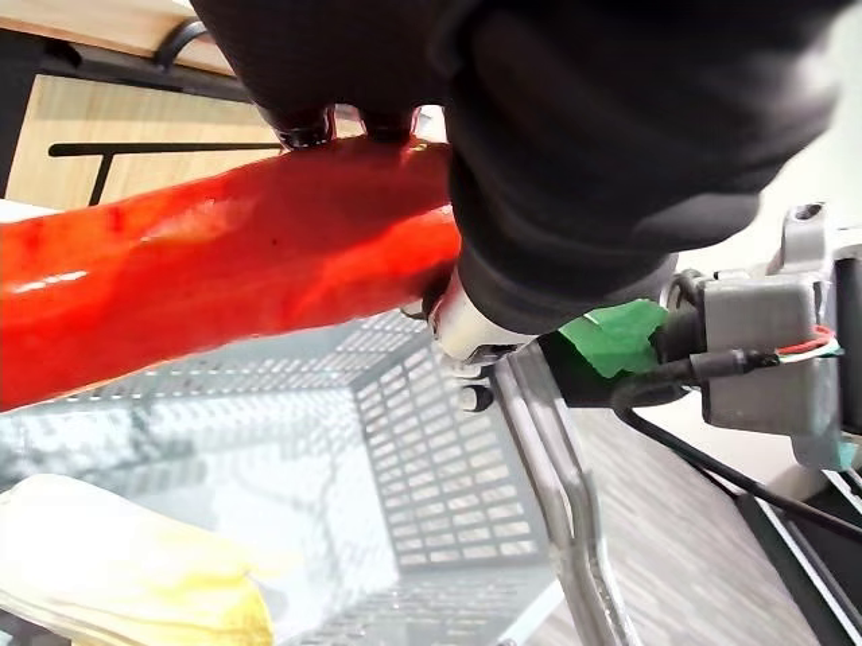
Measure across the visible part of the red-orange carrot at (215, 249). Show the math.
Physical span: about 4.2 cm
Edges: (198, 180), (237, 338)
Span in pixels = sqrt((237 - 198)^2 + (338 - 180)^2) = 163 px
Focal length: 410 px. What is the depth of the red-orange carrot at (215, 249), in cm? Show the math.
Depth = focal length * physical span / span in pixels = 410 * 4.2 / 163 = 10.6 cm
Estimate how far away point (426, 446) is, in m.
0.387
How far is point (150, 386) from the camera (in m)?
0.319
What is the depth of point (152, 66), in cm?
33.3
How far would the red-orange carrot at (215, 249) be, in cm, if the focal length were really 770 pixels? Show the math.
Depth = focal length * physical span / span in pixels = 770 * 4.2 / 163 = 19.8 cm
